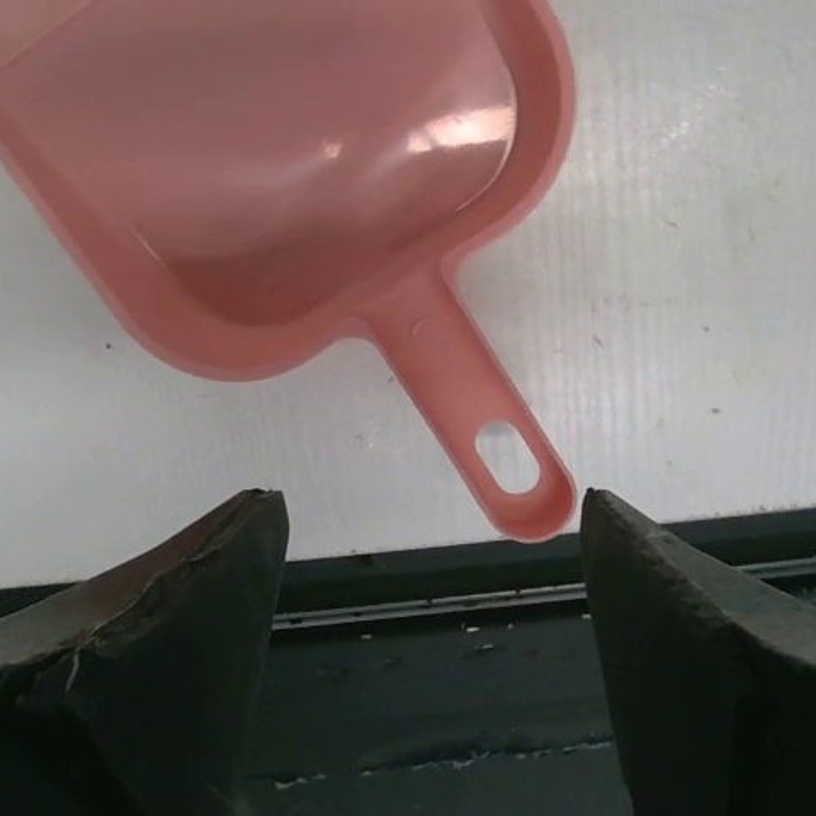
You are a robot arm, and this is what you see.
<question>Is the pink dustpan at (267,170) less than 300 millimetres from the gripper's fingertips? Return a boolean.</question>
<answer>True</answer>
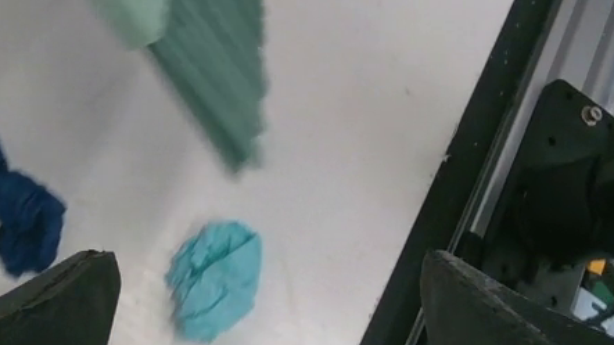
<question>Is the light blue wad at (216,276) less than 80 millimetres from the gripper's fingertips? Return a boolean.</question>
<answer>False</answer>
